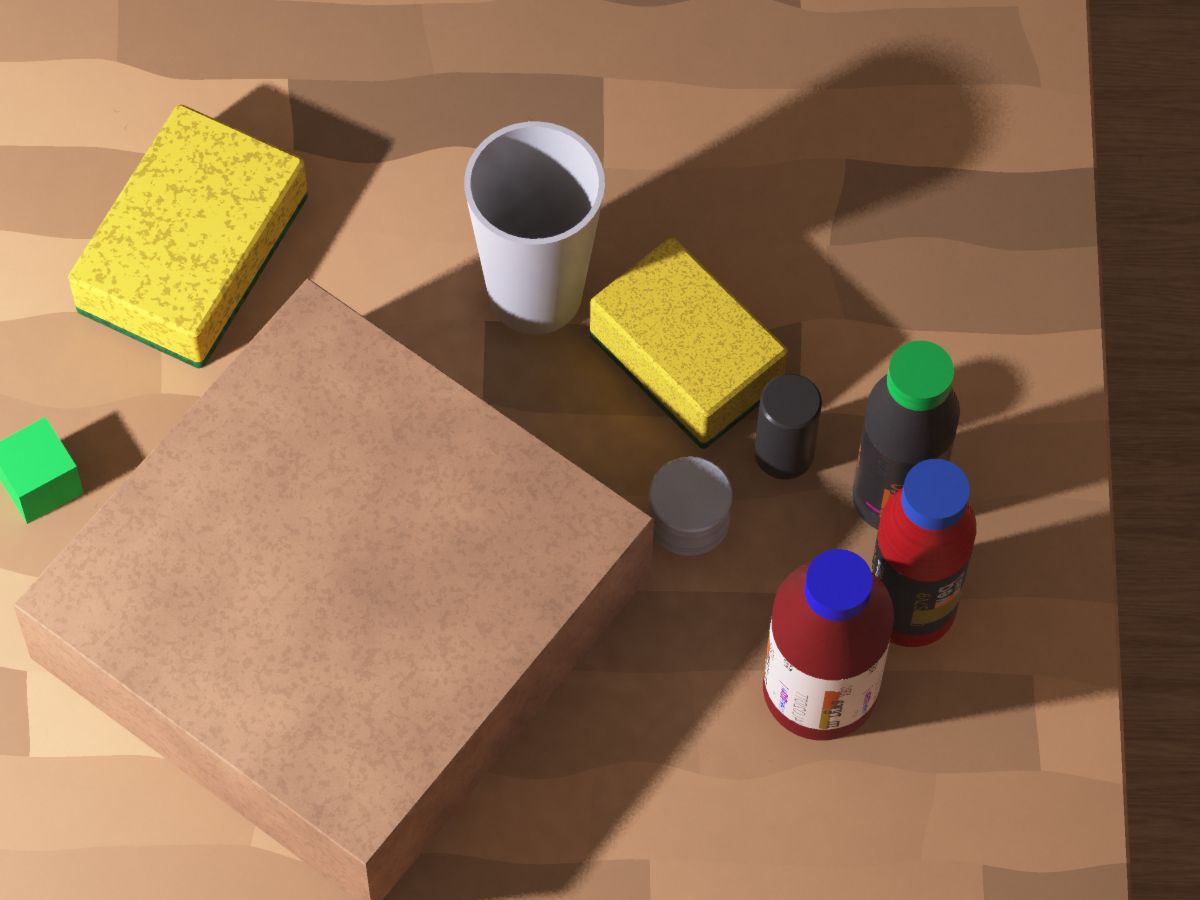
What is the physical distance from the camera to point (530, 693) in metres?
1.78

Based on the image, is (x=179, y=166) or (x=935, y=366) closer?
(x=935, y=366)

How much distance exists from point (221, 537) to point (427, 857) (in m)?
0.18

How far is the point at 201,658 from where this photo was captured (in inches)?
69.13

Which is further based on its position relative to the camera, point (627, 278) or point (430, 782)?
point (627, 278)

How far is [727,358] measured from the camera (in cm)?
185.7

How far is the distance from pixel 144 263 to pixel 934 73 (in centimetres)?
42.5

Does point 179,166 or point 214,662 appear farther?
point 179,166

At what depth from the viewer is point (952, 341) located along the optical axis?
1.91m

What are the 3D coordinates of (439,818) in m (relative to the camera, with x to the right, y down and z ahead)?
(-0.075, 0.173, 1.778)

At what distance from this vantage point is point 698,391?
184.9cm

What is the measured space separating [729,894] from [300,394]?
0.31m

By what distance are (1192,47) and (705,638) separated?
1.20m

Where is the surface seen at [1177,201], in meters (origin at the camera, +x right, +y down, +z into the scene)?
(0.432, -0.186, 2.831)

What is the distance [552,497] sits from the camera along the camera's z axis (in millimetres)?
1793

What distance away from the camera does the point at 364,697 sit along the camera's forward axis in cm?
174.9

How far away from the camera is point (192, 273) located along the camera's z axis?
6.155 feet
